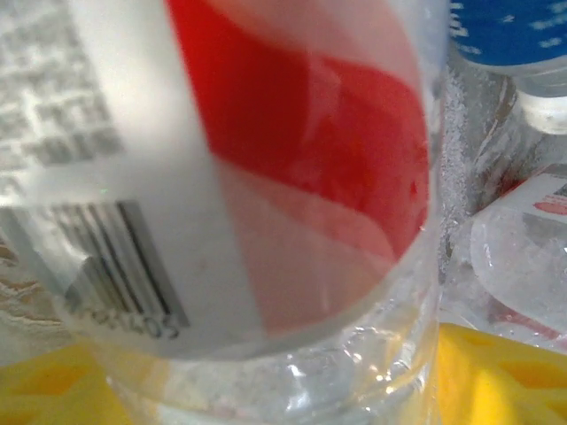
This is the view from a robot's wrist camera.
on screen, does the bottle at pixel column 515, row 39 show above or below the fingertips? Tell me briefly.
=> The bottle at pixel column 515, row 39 appears above the fingertips in the 2D image.
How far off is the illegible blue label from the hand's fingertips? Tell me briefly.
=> The illegible blue label sits 9.9 centimetres from the gripper's fingertips.
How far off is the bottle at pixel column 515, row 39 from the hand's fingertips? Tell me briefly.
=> The bottle at pixel column 515, row 39 sits 9.9 centimetres from the gripper's fingertips.
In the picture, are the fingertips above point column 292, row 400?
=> Yes.
